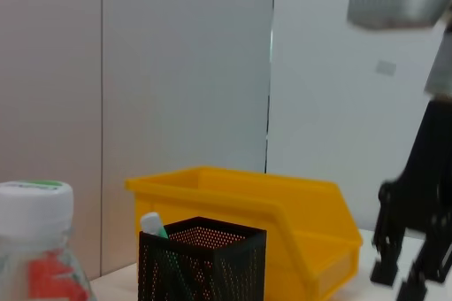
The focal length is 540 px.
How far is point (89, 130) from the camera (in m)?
0.577
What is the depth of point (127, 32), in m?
0.614
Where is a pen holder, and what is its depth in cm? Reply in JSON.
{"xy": [203, 275], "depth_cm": 37.2}
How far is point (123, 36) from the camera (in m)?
0.607
